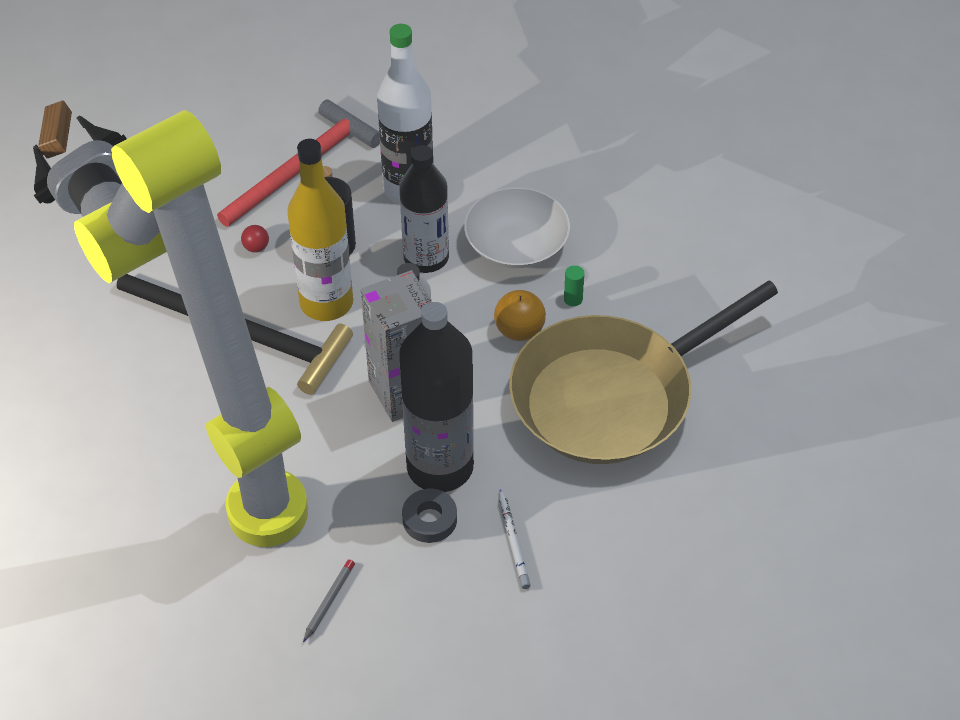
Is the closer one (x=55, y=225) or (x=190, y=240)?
(x=190, y=240)

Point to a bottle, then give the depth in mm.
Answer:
(319, 240), 2262 mm

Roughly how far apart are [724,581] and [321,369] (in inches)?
23.87

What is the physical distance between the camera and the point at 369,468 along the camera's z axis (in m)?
2.237

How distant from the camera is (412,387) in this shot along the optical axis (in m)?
2.055

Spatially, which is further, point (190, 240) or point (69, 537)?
point (69, 537)

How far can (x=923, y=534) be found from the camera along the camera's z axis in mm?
2172

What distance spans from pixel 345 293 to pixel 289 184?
27.0cm

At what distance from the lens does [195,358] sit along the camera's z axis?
2.352 metres

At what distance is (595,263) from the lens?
2.457 meters

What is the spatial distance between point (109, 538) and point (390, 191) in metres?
0.677

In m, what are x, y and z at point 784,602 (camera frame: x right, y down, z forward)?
(0.375, 0.298, 2.111)

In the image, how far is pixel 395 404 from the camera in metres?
2.257

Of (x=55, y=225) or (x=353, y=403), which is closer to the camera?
(x=353, y=403)

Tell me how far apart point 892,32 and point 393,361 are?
1100 mm

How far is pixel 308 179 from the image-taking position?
2204 millimetres

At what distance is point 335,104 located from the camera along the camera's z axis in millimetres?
2627

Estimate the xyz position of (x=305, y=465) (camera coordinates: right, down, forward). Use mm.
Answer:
(-228, 138, 2241)
